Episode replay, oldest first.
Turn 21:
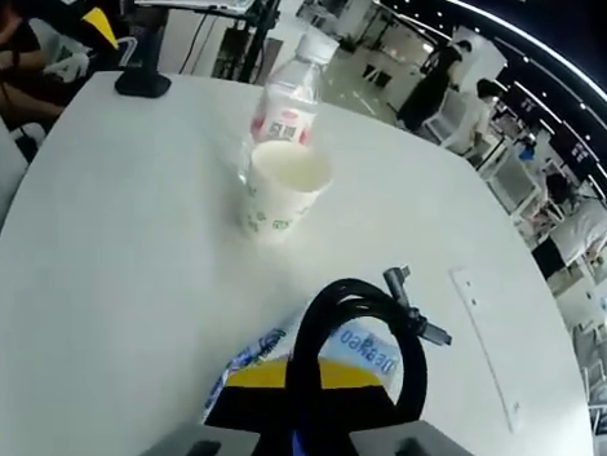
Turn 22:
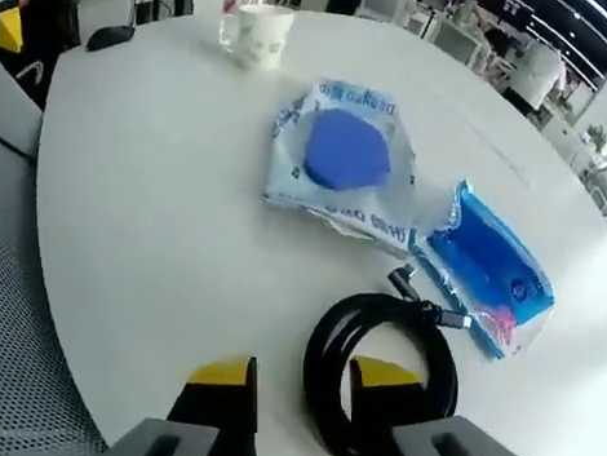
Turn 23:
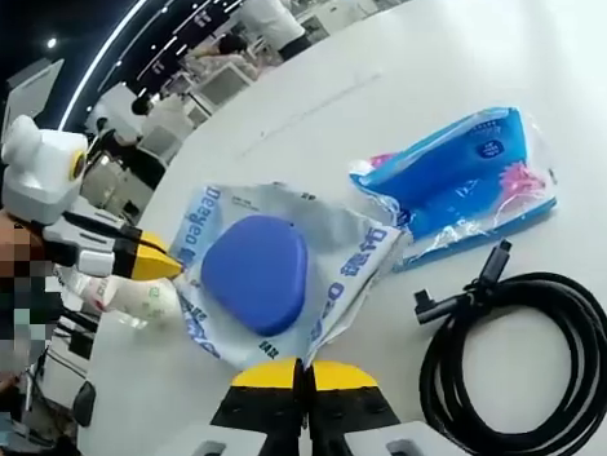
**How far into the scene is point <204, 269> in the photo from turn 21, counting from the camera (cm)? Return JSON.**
{"estimate_cm": 22.5}

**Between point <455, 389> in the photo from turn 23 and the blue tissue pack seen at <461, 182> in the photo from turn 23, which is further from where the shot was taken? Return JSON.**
{"estimate": "blue tissue pack seen at <461, 182> in the photo from turn 23"}

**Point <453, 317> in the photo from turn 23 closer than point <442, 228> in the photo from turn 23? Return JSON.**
{"estimate": true}

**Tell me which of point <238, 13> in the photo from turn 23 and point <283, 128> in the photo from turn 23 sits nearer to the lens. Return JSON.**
{"estimate": "point <283, 128> in the photo from turn 23"}

